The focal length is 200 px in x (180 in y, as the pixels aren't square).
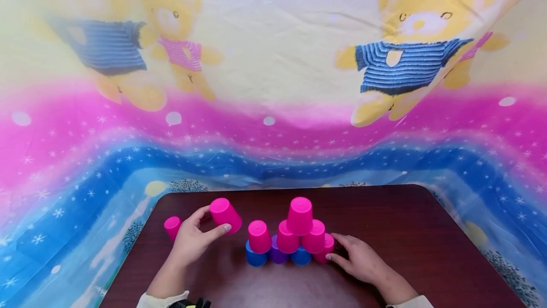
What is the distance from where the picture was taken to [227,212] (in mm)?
434

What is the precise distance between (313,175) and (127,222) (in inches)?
22.82

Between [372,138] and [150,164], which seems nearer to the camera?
[372,138]

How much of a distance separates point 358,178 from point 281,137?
0.41 m

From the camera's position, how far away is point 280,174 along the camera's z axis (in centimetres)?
65.1

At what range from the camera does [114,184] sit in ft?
1.83

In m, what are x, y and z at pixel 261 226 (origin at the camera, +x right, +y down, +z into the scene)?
(-0.020, 0.187, 0.469)

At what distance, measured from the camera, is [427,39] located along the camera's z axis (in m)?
0.37

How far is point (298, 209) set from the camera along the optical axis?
15.76 inches

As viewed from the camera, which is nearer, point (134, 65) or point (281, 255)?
point (134, 65)

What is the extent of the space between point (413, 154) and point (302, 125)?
0.43 m

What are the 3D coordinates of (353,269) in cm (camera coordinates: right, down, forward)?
(19.1, 29.7, 46.3)

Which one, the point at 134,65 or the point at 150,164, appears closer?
the point at 134,65

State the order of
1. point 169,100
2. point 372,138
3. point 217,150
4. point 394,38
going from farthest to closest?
point 217,150 > point 372,138 > point 169,100 > point 394,38

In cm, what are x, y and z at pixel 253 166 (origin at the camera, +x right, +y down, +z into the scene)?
(-5.1, 4.2, 61.9)

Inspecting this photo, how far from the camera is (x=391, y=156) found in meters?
0.67

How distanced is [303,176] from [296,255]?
256 millimetres

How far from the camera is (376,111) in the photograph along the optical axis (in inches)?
17.46

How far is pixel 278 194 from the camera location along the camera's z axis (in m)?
0.81

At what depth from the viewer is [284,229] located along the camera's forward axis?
1.519ft

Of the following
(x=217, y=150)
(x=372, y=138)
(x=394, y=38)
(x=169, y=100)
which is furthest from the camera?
(x=217, y=150)

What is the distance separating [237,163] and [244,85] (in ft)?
0.99

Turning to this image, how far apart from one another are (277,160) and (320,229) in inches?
9.20
